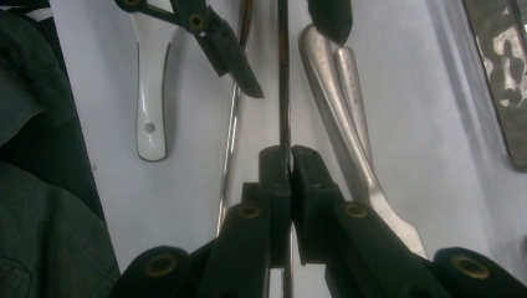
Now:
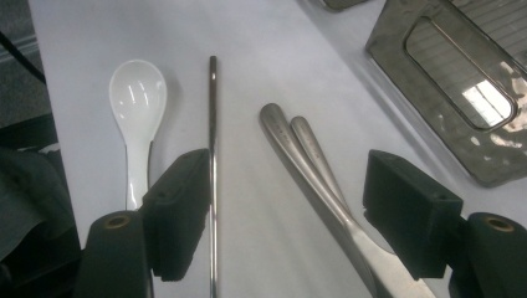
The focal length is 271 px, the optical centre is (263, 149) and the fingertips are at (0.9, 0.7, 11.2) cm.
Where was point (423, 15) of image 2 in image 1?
out of view
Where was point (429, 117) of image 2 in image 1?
[494, 80]
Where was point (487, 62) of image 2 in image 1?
out of view
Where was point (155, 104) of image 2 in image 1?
out of view
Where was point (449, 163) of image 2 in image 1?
[491, 137]
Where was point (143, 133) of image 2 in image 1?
[159, 33]
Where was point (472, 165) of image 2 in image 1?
[515, 145]
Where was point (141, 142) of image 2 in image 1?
[155, 44]
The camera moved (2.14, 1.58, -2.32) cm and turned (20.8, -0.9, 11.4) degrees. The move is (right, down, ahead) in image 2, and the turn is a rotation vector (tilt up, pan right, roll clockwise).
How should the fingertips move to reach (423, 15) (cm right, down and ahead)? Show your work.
In image 1: out of view, so can't triangulate
Estimated depth ≈ 17.3 cm
Right of the camera = (x - centre x) * depth / focal length = (423 - 263) * 17.3 / 271 = 10.2 cm
Down from the camera = (y - centre y) * depth / focal length = (15 - 149) * 17.3 / 271 = -8.6 cm
From the fingertips = (right, down, depth) - fingertips = (10.2, -8.6, 17.3) - (0.9, 0.7, 11.2) = (9.3, -9.3, 6.1) cm
Is that point where the fingertips would close? no
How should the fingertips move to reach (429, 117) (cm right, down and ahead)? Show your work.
In image 1: (494, 80)
Lens distortion: small
Corrected for the turn = (494, 80) rotated by (-20.8, 0.9, -11.4) degrees = (481, 136)
Parallax in x = 481 - 429 = 52 px
Pixels from centre = 481 - 263 = 218 px
Depth = (focal length * move right - pixels from centre * move ahead) / parallax = (271 * 2.14 - 218 * (-2.32)) / 52 = (579.94 - (-505.76)) / 52 = 1085.7 / 52 = 20.9 cm
Right of the camera = (x - centre x) * depth / focal length = (429 - 263) * 20.9 / 271 = 12.8 cm
Down from the camera = (y - centre y) * depth / focal length = (117 - 149) * 20.9 / 271 = -2.5 cm
From the fingertips = (right, down, depth) - fingertips = (12.8, -2.5, 20.9) - (0.9, 0.7, 11.2) = (11.9, -3.2, 9.7) cm
Is that point where the fingertips would close? no
